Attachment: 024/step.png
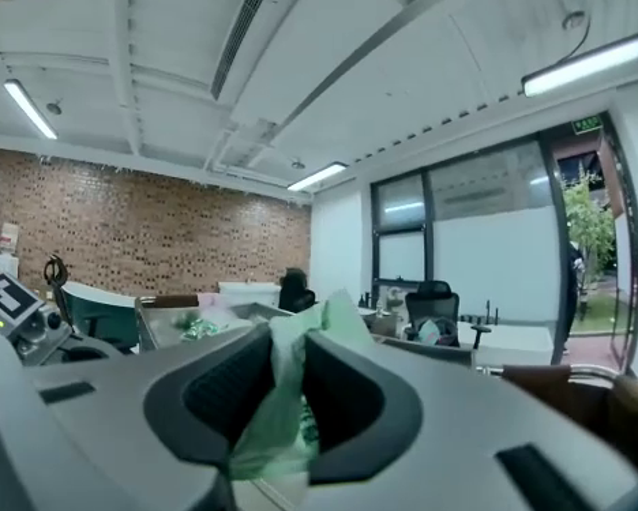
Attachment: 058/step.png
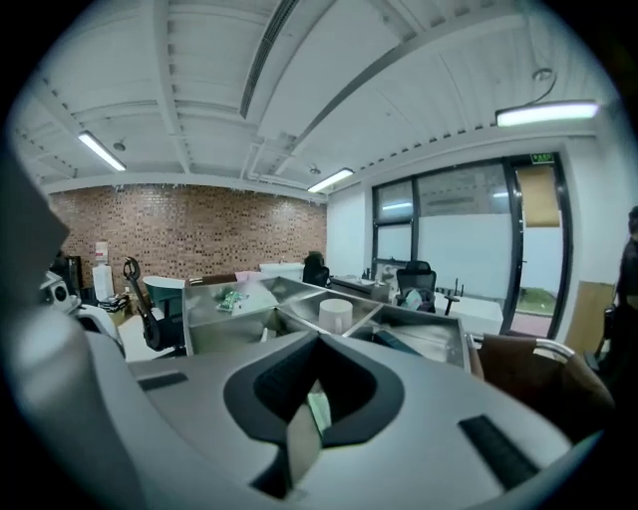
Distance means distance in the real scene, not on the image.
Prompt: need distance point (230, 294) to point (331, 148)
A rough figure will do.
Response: 271 cm.

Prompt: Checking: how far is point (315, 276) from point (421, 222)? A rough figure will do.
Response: 209 cm.

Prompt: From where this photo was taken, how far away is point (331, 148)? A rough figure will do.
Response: 230 cm.

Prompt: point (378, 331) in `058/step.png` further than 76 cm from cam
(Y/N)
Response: N.

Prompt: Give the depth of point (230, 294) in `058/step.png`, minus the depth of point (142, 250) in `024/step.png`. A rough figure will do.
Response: -198 cm.

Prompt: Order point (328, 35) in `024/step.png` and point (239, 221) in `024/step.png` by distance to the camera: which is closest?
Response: Point (328, 35) in `024/step.png`.

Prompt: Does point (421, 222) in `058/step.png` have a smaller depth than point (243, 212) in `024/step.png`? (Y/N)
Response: Y.

